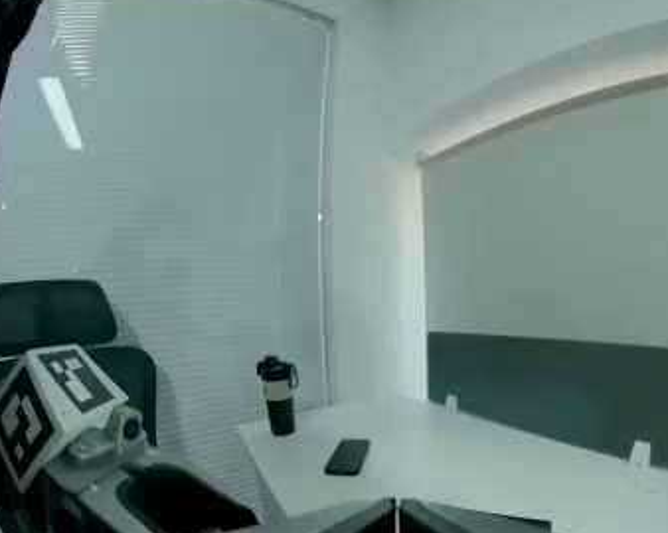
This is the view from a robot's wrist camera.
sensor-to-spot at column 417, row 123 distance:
111.7 cm.
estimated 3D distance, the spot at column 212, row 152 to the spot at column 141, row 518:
101.4 cm.
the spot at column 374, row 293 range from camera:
113.4 cm.
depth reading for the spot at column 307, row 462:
52.5 cm.
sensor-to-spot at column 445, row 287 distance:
107.0 cm.
